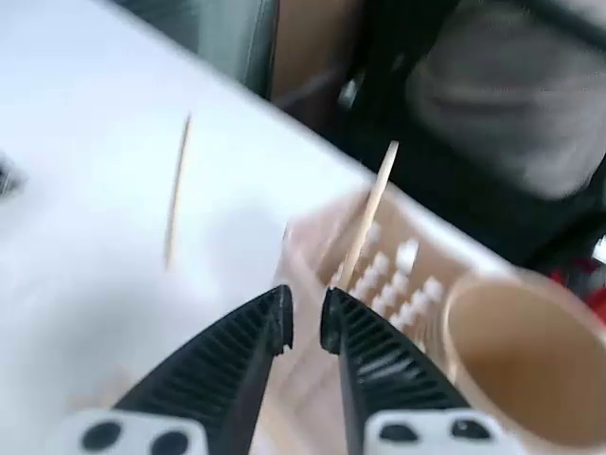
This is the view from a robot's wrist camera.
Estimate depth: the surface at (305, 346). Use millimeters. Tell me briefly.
Approximately 228 mm.

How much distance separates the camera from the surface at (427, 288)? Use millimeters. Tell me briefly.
It's about 241 mm away.

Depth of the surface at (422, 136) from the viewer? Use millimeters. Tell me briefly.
Somewhere near 704 mm.

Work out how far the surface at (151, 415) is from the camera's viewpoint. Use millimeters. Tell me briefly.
The camera is 78 mm from the surface at (151, 415).

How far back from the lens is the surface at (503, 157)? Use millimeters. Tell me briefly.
651 mm, roughly.

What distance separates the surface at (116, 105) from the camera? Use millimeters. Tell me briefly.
444 mm, roughly.

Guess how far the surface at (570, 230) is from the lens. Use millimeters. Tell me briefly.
That's 681 mm.

